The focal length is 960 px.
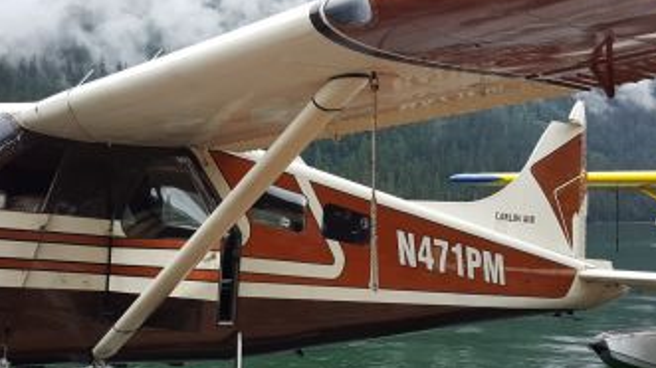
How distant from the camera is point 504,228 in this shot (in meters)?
7.87

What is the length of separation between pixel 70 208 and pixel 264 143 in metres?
1.23

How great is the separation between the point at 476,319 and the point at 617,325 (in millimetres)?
14206

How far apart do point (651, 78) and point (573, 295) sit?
14.5 feet

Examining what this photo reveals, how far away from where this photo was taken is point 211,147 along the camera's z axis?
5.71 meters

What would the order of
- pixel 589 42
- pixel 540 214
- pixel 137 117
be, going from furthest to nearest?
1. pixel 540 214
2. pixel 137 117
3. pixel 589 42

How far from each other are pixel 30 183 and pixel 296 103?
1509 millimetres

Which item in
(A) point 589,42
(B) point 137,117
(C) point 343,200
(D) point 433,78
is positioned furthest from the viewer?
(C) point 343,200

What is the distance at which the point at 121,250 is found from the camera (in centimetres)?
530

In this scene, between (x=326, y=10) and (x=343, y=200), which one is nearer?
(x=326, y=10)

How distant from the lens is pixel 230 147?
227 inches

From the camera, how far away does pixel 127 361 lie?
18.1ft

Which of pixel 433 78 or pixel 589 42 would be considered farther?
pixel 433 78

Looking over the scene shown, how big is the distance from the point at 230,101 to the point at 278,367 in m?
9.32

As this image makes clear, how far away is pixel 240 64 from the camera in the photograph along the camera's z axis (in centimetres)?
419

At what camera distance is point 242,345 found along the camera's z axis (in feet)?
19.2

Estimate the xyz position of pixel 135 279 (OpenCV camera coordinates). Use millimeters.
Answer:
(-1065, 532, 5256)

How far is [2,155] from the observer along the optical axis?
4.94 metres

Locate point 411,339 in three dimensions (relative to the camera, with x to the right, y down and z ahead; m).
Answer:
(1.47, 2.77, 17.14)

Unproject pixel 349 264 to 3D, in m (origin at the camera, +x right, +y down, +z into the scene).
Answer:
(0.14, 0.52, 6.21)

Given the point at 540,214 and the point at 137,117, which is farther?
the point at 540,214

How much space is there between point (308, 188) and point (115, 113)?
1.56m

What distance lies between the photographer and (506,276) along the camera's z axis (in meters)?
7.22
